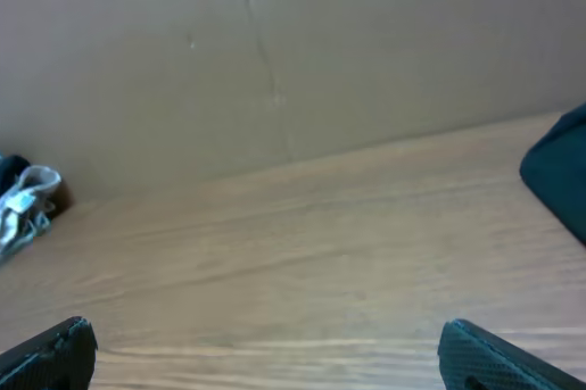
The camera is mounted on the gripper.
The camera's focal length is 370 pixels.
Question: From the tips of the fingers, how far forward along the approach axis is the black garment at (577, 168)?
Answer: 29.0 cm.

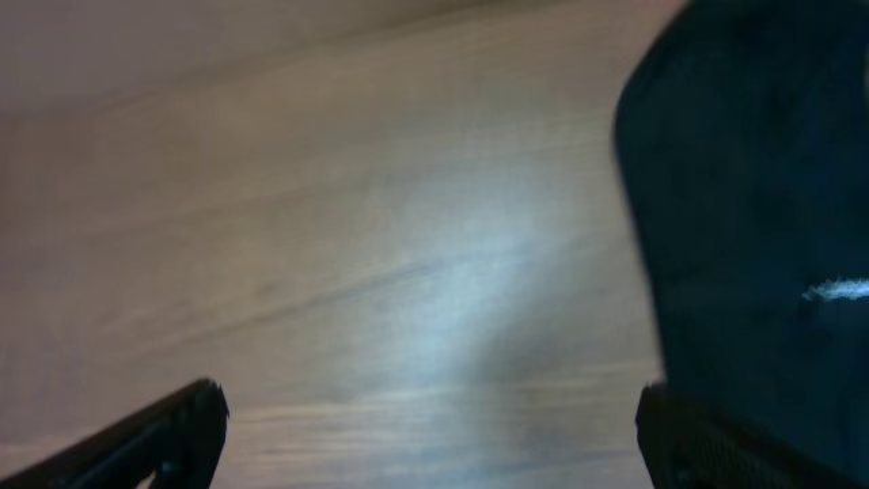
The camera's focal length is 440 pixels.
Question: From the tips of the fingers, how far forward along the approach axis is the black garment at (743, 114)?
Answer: 33.3 cm.

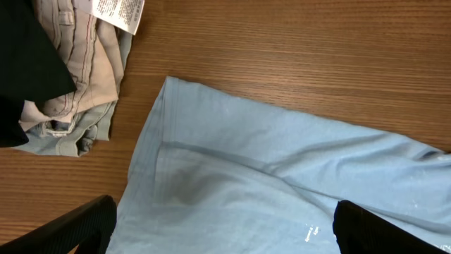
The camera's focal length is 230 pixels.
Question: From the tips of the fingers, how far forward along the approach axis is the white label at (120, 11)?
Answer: 18.9 cm.

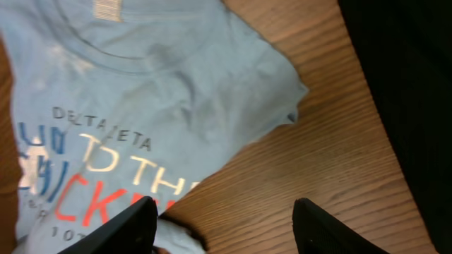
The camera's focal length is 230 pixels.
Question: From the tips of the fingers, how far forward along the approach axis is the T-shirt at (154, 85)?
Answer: 16.7 cm.

